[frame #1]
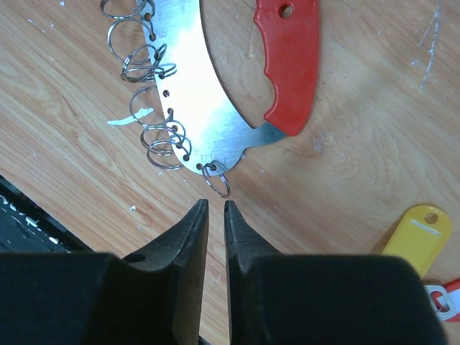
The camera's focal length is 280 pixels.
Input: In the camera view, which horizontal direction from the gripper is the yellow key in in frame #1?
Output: Right.
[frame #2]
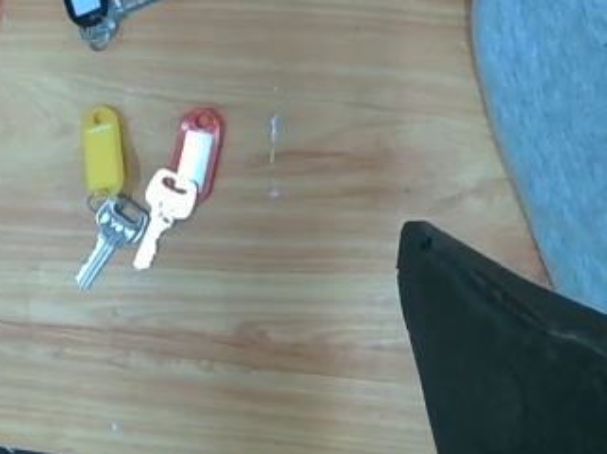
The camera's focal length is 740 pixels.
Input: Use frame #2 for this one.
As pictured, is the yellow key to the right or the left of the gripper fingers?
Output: Left.
